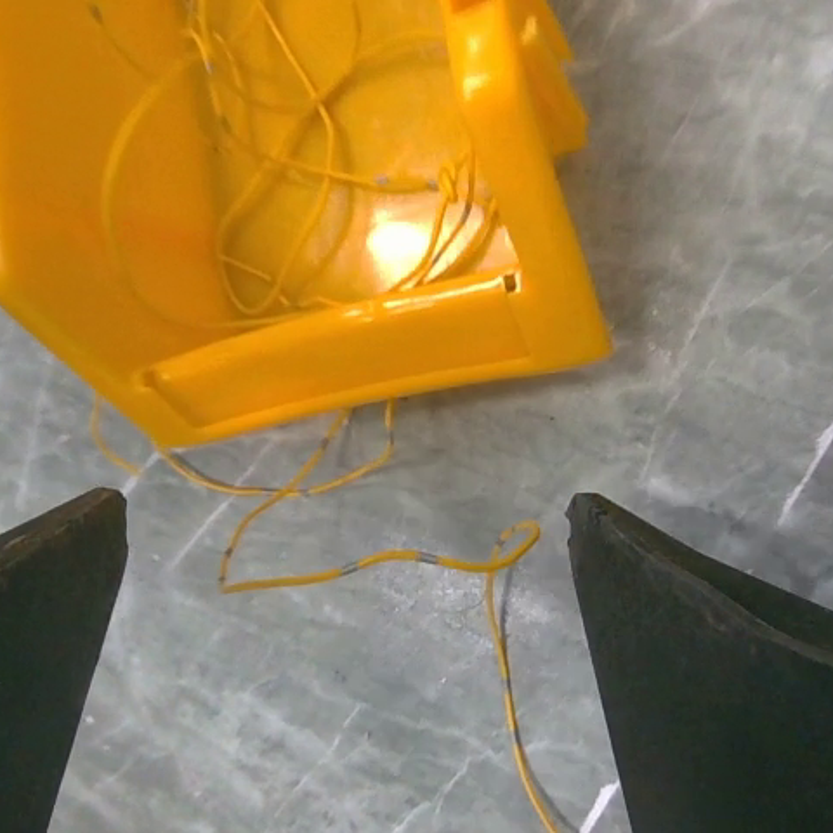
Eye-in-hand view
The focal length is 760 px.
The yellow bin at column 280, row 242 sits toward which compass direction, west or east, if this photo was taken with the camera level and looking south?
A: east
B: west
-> A: east
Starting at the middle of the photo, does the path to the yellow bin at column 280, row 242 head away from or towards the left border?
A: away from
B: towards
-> B: towards
